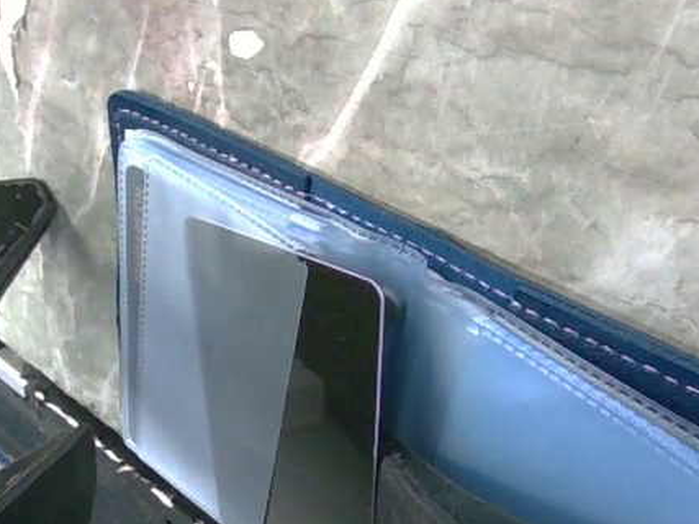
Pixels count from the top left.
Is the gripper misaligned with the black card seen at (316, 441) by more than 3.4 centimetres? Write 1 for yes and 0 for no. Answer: 0
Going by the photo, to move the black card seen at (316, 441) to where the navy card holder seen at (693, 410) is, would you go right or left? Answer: right
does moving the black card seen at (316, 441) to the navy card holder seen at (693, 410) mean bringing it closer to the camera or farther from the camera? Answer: closer
